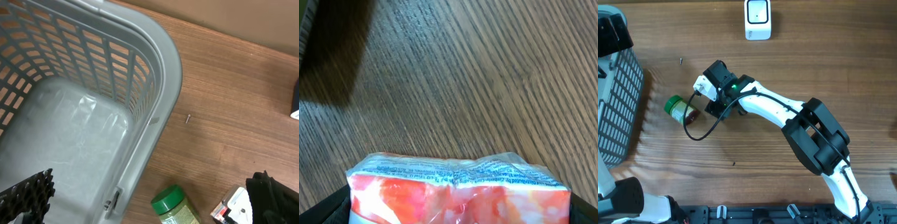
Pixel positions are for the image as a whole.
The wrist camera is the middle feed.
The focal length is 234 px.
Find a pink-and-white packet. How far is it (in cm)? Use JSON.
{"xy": [457, 193], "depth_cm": 6.7}
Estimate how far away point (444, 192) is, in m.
0.067
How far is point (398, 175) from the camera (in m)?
0.070
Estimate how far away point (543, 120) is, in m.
0.100
